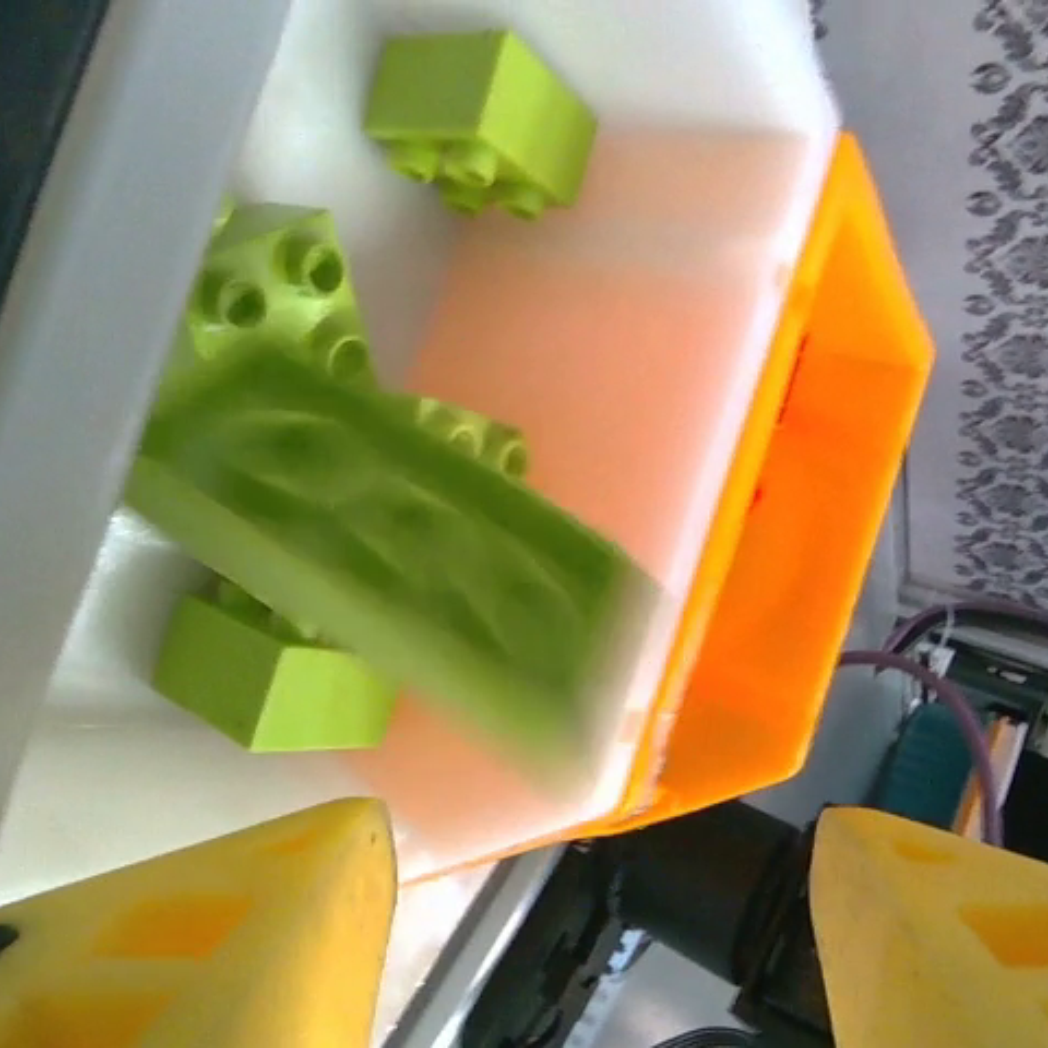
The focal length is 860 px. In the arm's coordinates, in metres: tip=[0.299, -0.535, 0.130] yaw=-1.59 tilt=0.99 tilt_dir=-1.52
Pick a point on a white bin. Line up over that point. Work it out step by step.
White bin: pixel (614, 263)
Going straight down, the gripper lands at: (98, 593)
Offset right in the picture ≈ 0.088 m
Offset up in the picture ≈ 0.051 m
Picture right, in the arm's axes = (cos(yaw), sin(yaw)) = (cos(-1.59), sin(-1.59)) = (-0.019, -1.000)
Picture up, in the arm's axes = (-sin(yaw), cos(yaw)) = (1.000, -0.019)
Move = offset right × picture right + offset up × picture up = 0.088 × (-0.019, -1.000) + 0.051 × (1.000, -0.019) = (0.049, -0.089) m
Target = tip + move = (0.299, -0.535) + (0.049, -0.089) = (0.348, -0.624) m
Length of the move = √(0.049² + (-0.089)²) = 0.102 m
Lined up before the move (within 0.02 m)? 0.102 ≥ 0.02, so no
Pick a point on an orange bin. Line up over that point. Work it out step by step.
Orange bin: pixel (854, 415)
Going straight down, the gripper lands at: (98, 593)
Offset right in the picture ≈ 0.191 m
Offset up in the picture ≈ 0.000 m
Picture right, in the arm's axes = (cos(yaw), sin(yaw)) = (cos(-1.59), sin(-1.59)) = (-0.019, -1.000)
Picture up, in the arm's axes = (-sin(yaw), cos(yaw)) = (1.000, -0.019)
Move = offset right × picture right + offset up × picture up = 0.191 × (-0.019, -1.000) + 0.000 × (1.000, -0.019) = (-0.004, -0.191) m
Target = tip + move = (0.299, -0.535) + (-0.004, -0.191) = (0.295, -0.726) m
Length of the move = √((-0.004)² + (-0.191)²) = 0.191 m
Lined up before the move (within 0.02 m)? 0.191 ≥ 0.02, so no
